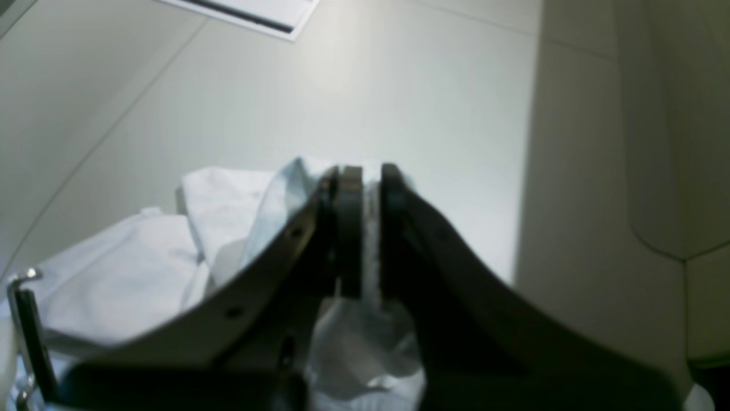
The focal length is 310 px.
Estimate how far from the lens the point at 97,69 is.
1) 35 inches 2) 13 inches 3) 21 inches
2
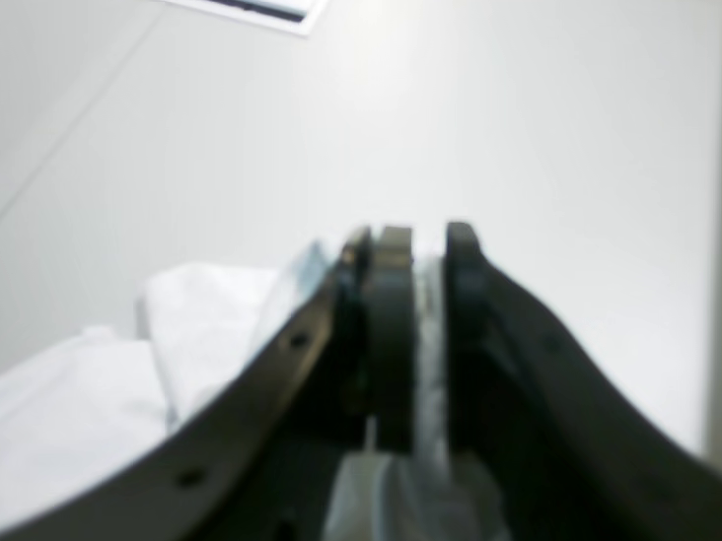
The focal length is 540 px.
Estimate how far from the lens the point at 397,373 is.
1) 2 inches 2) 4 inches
2
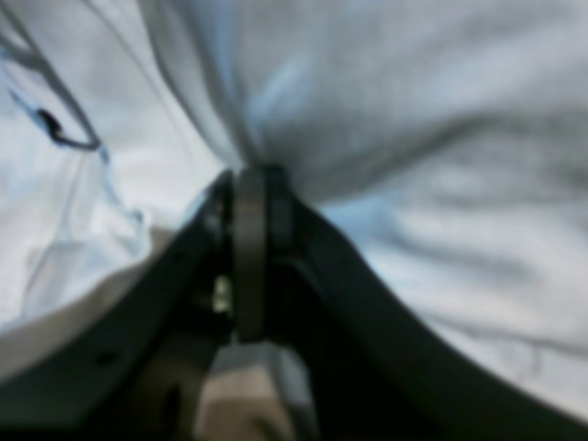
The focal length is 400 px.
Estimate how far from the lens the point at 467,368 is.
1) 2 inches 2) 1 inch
1
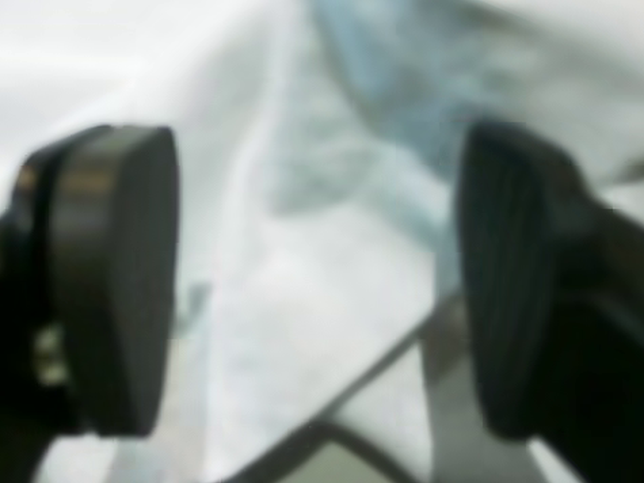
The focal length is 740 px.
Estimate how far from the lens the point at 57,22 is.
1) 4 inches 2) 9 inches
2
